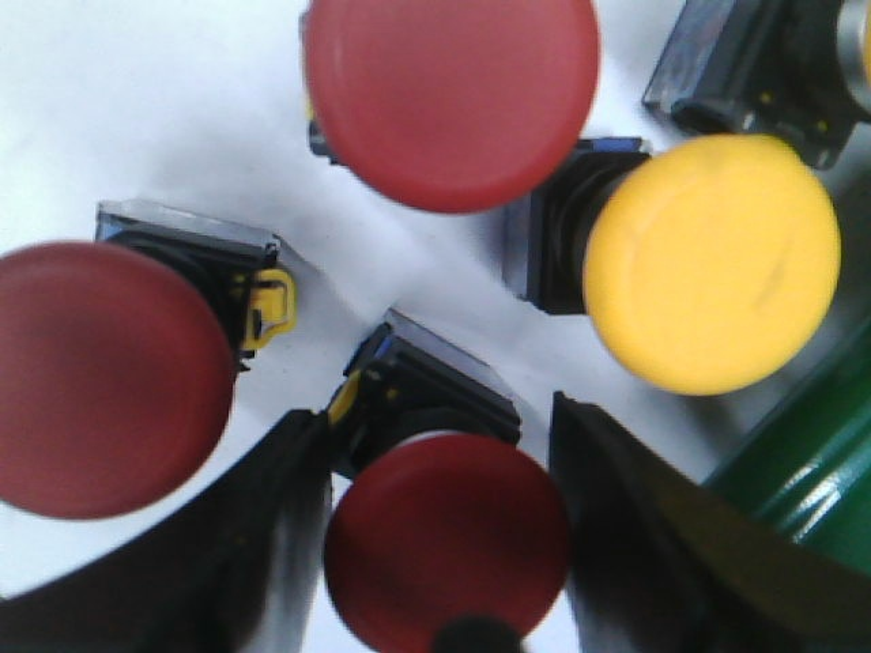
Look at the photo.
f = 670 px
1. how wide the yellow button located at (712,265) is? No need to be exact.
roughly 4 cm
